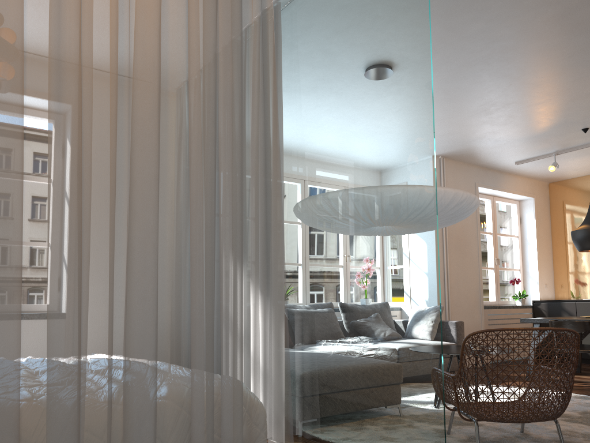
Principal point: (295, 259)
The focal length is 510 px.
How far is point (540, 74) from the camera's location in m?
4.34

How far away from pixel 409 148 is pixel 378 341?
93 cm

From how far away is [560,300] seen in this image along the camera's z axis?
7364 millimetres

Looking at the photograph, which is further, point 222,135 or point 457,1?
point 457,1

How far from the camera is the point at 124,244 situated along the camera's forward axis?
1490 mm

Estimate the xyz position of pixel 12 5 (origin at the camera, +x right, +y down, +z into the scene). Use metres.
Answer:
(-0.71, -0.64, 1.29)

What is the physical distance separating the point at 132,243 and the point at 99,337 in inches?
10.7

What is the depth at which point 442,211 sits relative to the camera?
3.64 meters

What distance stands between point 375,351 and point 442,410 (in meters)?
0.46

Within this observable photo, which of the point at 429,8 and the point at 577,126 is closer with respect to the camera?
the point at 429,8

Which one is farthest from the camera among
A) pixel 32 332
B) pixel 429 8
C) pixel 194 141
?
pixel 429 8

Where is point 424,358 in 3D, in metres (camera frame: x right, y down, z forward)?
(0.57, 0.44, 2.25)

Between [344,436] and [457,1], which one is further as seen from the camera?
[457,1]

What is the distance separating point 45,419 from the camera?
1.27 metres

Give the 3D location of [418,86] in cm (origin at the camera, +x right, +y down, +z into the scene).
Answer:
(57, -80, 235)

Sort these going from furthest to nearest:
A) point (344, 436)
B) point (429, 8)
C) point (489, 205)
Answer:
point (489, 205) > point (344, 436) > point (429, 8)

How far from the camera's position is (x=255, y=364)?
5.40 feet

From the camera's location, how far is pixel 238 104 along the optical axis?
5.47 ft

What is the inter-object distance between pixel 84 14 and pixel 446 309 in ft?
19.3

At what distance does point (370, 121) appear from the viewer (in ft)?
8.54

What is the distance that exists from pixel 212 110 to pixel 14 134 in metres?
0.57

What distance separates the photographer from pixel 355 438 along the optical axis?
260 centimetres

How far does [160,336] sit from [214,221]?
15.0 inches
